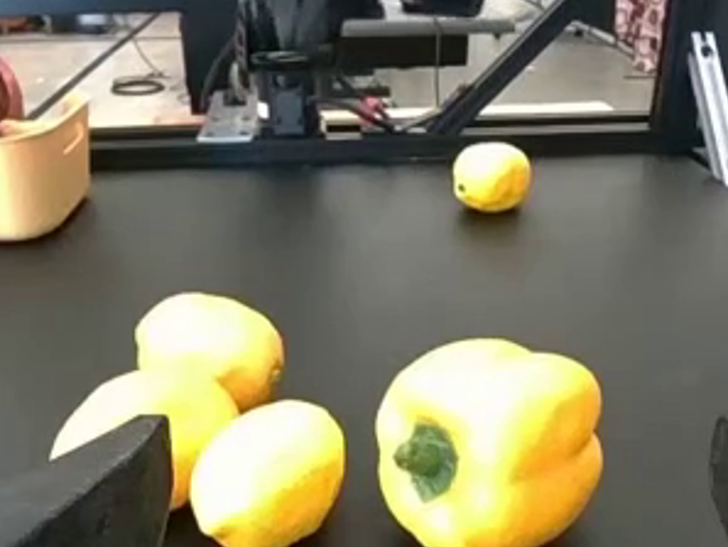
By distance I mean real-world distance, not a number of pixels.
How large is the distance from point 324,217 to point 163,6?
1.714 feet

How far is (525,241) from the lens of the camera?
1.880 ft

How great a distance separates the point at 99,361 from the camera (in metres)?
0.433

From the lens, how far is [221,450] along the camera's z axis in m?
0.292

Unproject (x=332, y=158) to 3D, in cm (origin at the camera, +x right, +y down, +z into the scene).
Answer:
(-2.9, -10.4, 73.1)

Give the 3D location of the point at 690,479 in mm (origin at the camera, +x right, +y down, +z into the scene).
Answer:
(144, 91, 344)

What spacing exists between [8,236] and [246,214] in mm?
172

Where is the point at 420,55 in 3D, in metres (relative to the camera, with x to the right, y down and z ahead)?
(0.073, -0.280, 1.034)

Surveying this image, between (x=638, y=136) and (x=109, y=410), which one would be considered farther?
(x=638, y=136)

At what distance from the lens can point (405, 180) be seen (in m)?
0.691

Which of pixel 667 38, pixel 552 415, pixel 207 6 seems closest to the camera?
pixel 552 415

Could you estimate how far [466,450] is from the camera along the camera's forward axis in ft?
0.903

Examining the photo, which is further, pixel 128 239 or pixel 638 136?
pixel 638 136

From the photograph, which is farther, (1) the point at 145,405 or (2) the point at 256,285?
(2) the point at 256,285

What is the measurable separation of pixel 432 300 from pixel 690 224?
23.8 cm

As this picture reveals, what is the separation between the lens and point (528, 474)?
10.73 inches

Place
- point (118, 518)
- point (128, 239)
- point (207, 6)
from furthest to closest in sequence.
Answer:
point (207, 6) > point (128, 239) > point (118, 518)

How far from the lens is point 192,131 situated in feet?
2.462

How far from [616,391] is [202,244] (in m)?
0.311

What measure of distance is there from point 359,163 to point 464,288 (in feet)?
0.842

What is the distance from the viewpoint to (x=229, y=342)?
0.357 m

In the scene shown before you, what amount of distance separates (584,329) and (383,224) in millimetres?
195

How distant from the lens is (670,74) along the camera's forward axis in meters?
0.733
